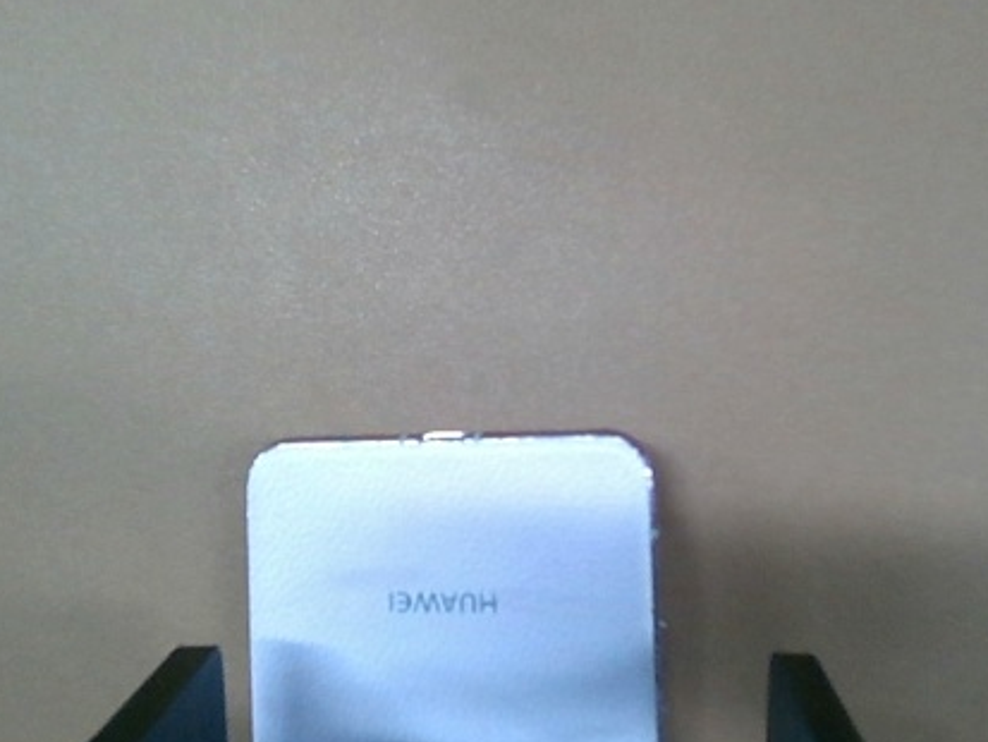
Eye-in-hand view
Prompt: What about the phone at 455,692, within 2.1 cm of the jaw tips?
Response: yes

